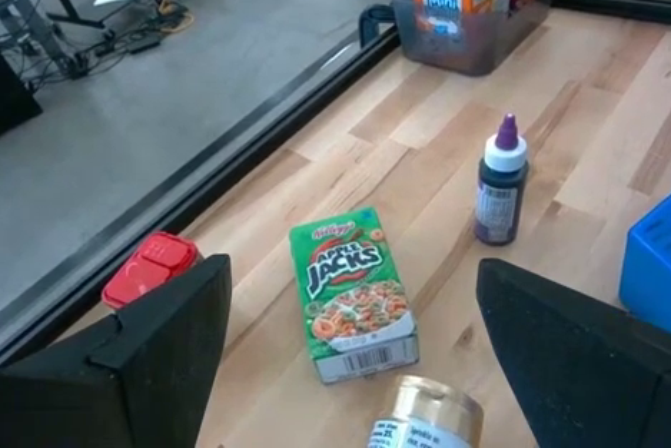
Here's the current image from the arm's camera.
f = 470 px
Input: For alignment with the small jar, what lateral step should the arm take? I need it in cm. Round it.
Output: Right 5 cm.
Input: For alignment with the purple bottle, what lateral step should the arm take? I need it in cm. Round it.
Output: Right 13 cm.
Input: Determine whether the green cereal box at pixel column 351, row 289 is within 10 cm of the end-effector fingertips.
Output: Nope.
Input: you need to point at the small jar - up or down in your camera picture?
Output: Down.
